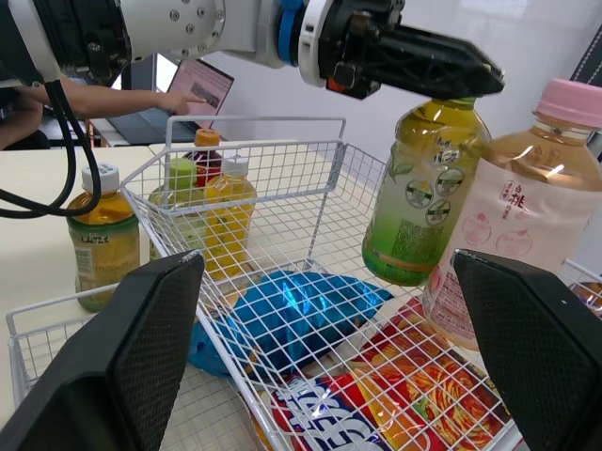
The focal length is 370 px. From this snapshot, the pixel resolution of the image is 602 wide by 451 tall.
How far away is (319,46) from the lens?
0.730 feet

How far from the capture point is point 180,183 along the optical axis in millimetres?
369

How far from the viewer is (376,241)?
0.26 m

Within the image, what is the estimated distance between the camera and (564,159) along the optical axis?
17.1cm

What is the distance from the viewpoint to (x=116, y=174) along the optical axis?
327 millimetres

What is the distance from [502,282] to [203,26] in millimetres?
224

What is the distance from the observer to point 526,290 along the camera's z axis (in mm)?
72

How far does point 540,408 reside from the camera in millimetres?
68

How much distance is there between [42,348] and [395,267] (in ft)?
1.05

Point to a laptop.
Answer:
[202, 83]

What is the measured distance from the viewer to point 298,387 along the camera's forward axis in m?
0.28

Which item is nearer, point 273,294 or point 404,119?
point 404,119

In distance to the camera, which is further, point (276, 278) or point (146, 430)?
point (276, 278)

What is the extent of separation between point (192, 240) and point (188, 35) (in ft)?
0.73

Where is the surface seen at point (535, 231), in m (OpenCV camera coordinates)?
(0.114, 0.002, 0.179)

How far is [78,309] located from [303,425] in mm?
266

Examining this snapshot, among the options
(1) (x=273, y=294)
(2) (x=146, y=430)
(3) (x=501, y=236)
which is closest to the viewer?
(2) (x=146, y=430)

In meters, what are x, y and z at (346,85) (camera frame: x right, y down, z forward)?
(0.027, -0.088, 0.228)
